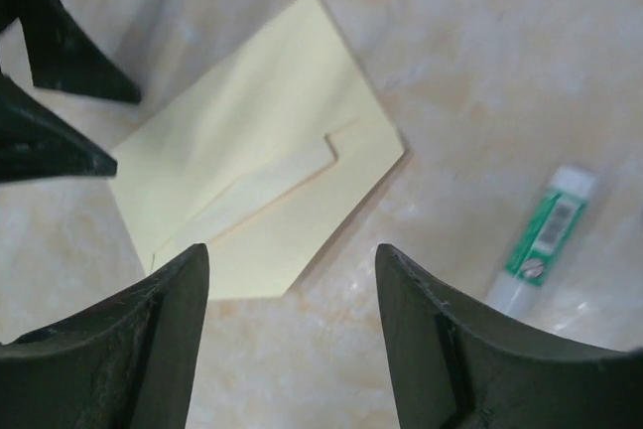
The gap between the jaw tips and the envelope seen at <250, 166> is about 158 mm.
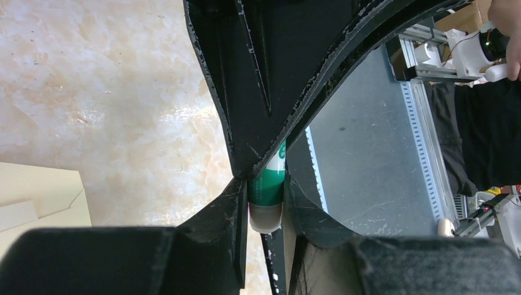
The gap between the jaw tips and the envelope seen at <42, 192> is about 238 mm.
